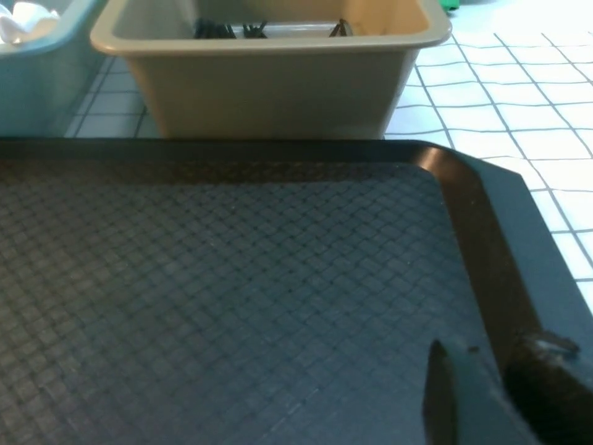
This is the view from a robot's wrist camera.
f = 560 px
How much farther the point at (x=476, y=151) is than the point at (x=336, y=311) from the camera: 122 mm.
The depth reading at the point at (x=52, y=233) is 352 mm.
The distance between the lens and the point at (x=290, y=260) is 332 mm.
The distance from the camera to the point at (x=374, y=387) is 266 mm.
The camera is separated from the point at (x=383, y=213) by 366 mm.
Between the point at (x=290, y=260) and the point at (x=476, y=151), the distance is 182 mm.
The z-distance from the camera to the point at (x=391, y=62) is 373 mm.
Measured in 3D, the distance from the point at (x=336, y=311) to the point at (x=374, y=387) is 49 mm.
